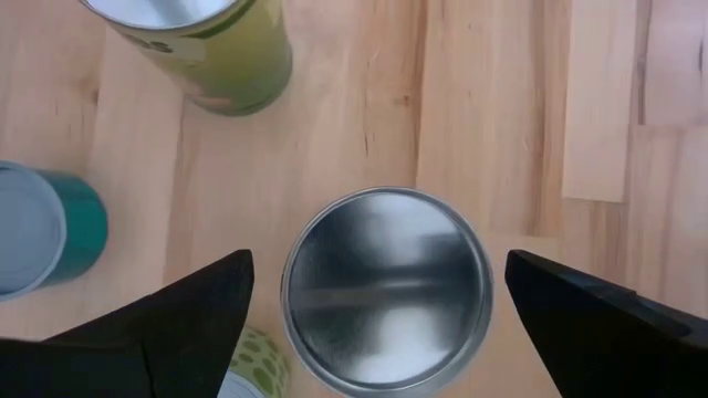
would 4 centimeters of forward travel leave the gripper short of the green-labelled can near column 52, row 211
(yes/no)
yes

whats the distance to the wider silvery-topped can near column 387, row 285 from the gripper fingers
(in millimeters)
9 millimeters, roughly.

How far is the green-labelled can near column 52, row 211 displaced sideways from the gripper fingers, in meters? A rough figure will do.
My estimate is 0.15 meters to the left.

